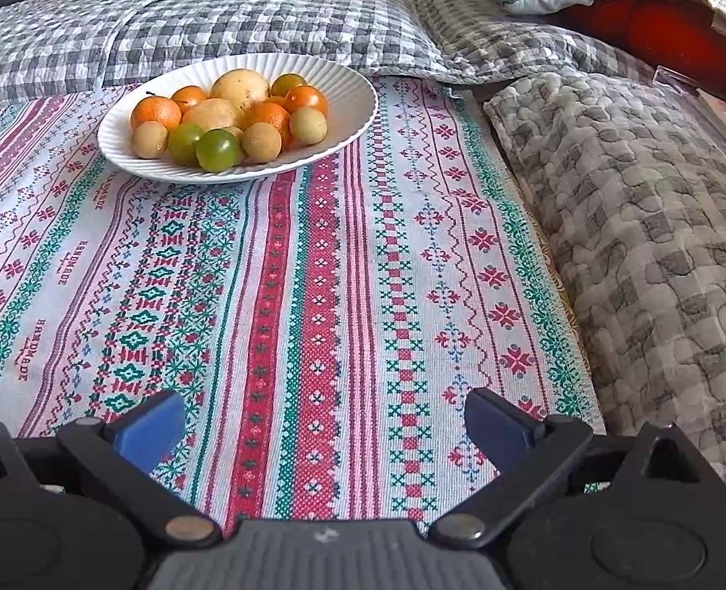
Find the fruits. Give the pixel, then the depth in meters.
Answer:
(229,117), 0.300 meters

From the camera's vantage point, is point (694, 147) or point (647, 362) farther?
point (694, 147)

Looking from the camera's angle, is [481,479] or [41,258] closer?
[481,479]

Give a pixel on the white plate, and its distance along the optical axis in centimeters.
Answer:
(353, 114), 31.7 centimeters

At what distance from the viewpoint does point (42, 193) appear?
11.71 inches

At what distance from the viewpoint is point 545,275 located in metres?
0.26

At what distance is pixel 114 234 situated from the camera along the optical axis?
0.897 feet

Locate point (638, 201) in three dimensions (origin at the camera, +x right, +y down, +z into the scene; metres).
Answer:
(0.172, -0.056, 0.244)

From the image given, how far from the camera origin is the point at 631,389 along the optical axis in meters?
0.21

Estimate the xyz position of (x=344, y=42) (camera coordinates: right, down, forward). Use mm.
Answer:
(-14, -246, 402)

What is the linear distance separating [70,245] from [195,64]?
214mm

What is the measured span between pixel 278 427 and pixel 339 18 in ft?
1.39

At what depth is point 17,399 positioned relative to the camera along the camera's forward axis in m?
0.19

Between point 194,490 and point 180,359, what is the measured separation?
70mm

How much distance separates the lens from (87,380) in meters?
0.20

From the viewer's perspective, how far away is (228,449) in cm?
18.5

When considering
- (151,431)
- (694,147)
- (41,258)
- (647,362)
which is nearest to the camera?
(151,431)

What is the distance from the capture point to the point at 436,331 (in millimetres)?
230

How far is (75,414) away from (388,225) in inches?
8.09
